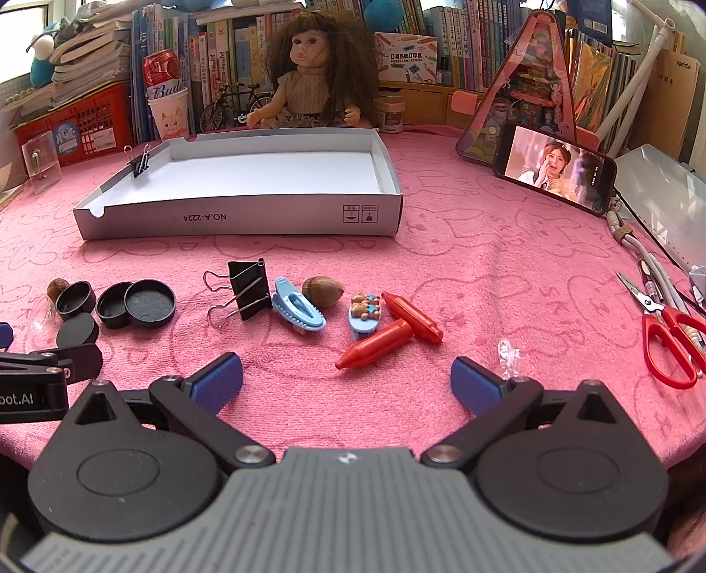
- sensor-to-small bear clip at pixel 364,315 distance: 172 millimeters
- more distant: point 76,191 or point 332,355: Point 76,191
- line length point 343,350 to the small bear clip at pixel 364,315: 21 millimeters
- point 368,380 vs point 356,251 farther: Point 356,251
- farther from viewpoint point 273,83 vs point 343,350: Point 273,83
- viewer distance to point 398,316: 183 millimeters
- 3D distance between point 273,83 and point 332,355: 532 millimeters
